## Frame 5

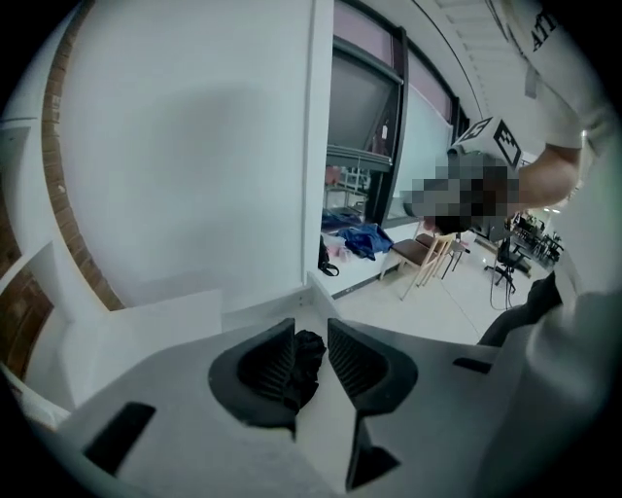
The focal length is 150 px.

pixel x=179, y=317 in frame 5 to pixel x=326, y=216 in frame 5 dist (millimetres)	1363
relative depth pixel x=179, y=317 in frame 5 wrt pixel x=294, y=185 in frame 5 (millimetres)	-355
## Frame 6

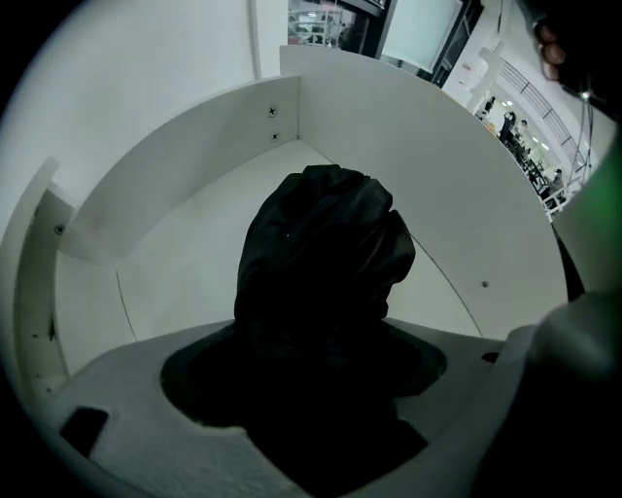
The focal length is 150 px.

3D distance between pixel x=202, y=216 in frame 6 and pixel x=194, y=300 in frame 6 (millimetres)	238
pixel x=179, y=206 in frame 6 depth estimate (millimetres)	392
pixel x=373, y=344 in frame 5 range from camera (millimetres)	62
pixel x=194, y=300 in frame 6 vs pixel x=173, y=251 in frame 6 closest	pixel x=194, y=300 in frame 6
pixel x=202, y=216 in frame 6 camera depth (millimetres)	365
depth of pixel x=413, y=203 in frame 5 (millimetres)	141
